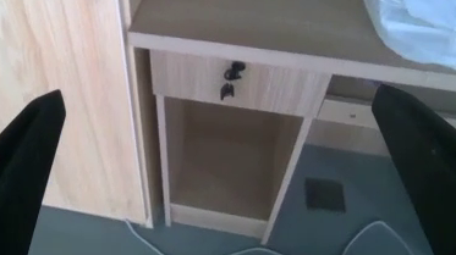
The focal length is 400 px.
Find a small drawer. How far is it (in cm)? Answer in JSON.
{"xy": [281, 90], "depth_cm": 61.6}
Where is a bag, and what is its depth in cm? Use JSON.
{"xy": [433, 26], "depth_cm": 49.2}
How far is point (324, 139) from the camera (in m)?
1.169
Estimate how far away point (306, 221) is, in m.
1.047
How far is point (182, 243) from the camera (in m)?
1.014
